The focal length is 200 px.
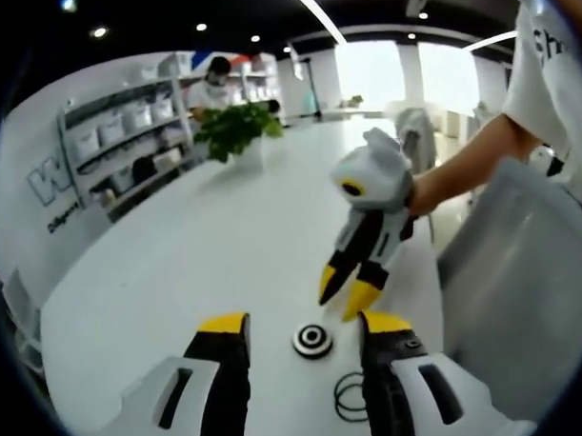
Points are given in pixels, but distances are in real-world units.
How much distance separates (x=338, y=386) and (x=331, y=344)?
0.050 m

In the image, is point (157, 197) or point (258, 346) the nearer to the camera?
point (258, 346)

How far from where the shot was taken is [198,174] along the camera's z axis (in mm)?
988

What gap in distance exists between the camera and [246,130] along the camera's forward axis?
2.232 ft

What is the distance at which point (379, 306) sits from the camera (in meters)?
0.216

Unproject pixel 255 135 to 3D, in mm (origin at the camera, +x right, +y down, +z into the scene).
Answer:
(-135, -311, 714)

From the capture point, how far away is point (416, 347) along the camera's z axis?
0.200ft

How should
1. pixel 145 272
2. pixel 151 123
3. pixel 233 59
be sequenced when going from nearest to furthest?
pixel 145 272, pixel 151 123, pixel 233 59

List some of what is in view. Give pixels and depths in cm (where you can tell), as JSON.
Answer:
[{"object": "wheel", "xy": [313, 340], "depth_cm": 18.1}, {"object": "rings", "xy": [350, 397]}]

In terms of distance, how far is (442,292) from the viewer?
217 millimetres

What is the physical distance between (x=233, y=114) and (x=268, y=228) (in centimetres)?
51.1

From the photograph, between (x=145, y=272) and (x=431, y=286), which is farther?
(x=145, y=272)

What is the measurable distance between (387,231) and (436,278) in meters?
0.129

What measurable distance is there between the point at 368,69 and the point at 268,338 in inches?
207.36

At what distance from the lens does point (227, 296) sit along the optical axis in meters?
0.279

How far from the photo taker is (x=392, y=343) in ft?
0.225

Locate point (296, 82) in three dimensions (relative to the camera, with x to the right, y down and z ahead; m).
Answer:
(0.103, -3.247, 4.066)

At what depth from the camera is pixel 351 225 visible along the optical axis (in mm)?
240
